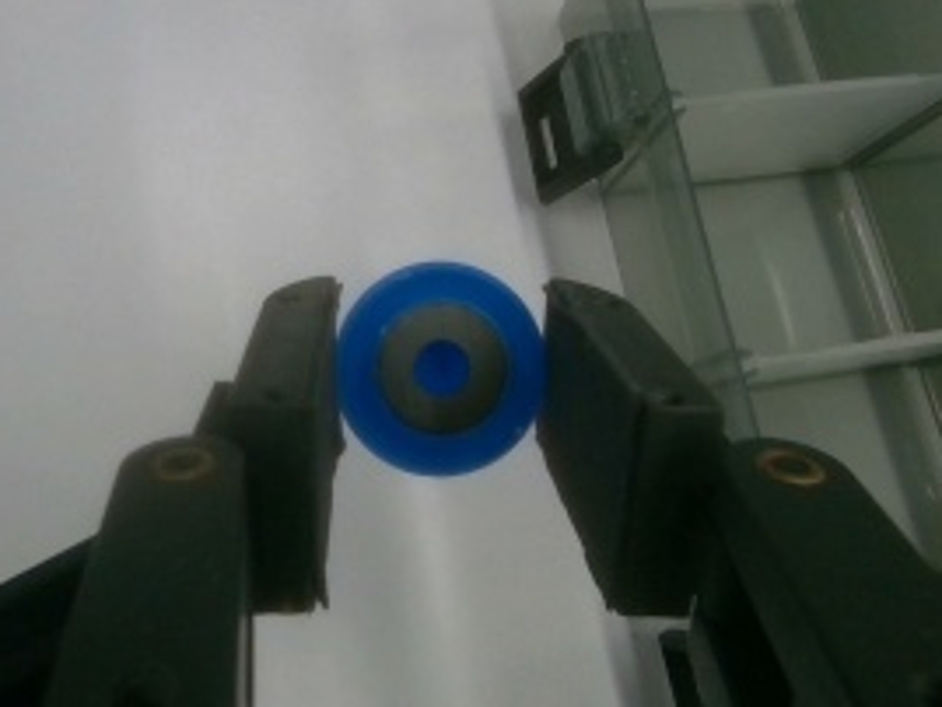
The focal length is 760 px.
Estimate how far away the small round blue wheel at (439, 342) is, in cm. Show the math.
Physical size ≈ 2.6 cm
Edge pixels: (439, 264), (439, 474)
Apparent size = 474 − 264 = 210 px
Depth = focal length × physical size ÷ apparent size = 760 × 2.6 ÷ 210 = 9.4 cm
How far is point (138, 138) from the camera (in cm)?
17.3
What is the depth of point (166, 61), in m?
0.18
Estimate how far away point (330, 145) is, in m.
0.18
